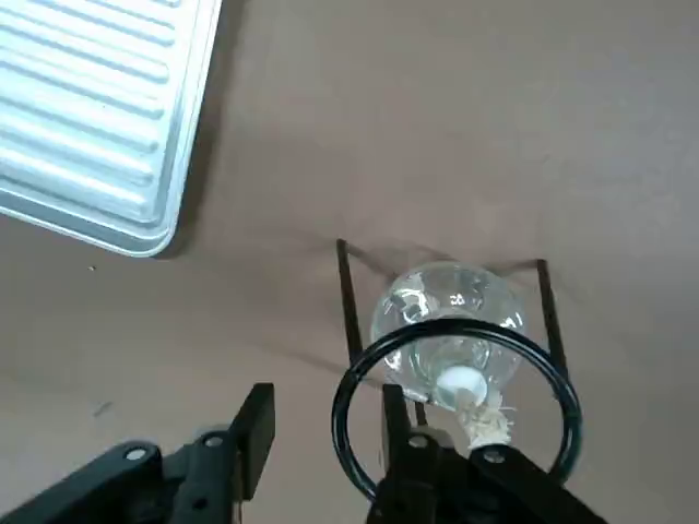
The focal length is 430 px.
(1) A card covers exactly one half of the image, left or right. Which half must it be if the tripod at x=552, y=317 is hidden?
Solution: right
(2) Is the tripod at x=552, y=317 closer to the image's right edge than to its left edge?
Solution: yes
